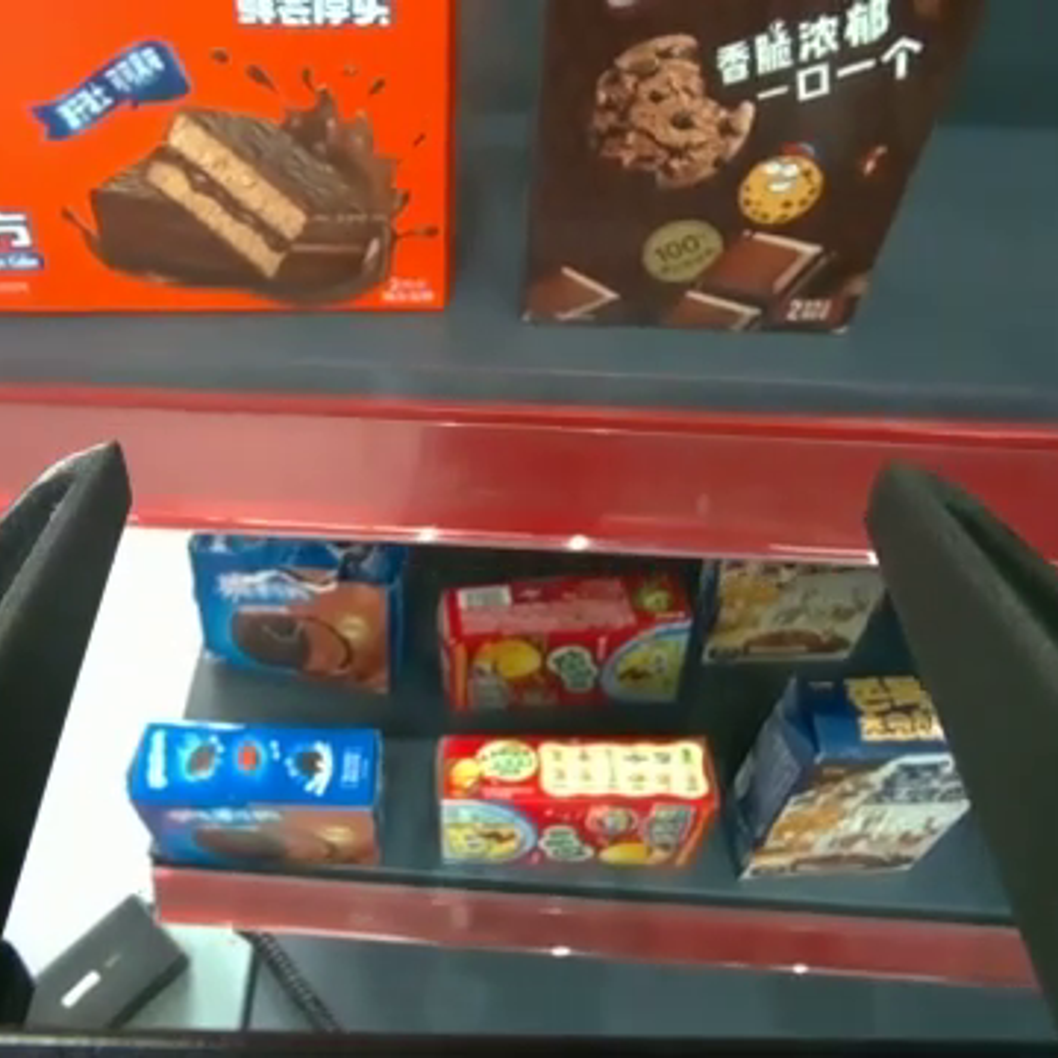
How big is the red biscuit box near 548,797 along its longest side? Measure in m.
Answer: approx. 0.145 m
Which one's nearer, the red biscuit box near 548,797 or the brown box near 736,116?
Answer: the brown box
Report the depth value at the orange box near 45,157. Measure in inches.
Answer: approx. 9.0 in
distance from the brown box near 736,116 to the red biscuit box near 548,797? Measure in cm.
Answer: approx. 38.1 cm
